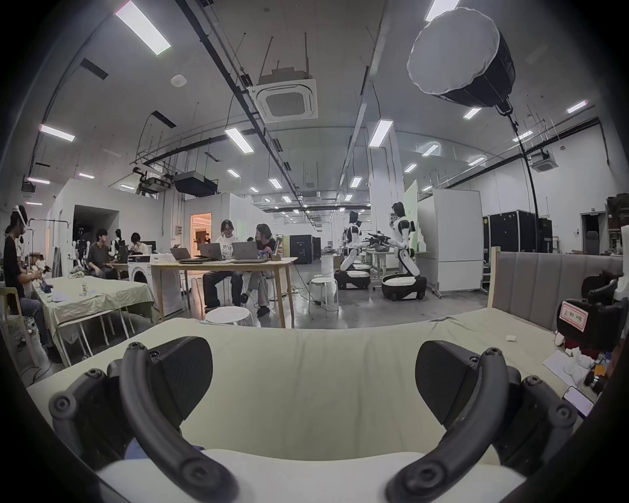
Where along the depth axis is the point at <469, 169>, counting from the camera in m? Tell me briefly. 5.36 metres or so.
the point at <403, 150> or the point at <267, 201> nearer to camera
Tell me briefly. The point at <403, 150>, I think.
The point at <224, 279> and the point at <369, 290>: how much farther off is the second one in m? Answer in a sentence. My estimate is 0.75 metres.
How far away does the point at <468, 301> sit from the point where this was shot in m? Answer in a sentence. The point at <468, 301> sits about 2.09 metres away.
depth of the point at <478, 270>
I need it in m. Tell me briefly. Looks like 2.38 metres.
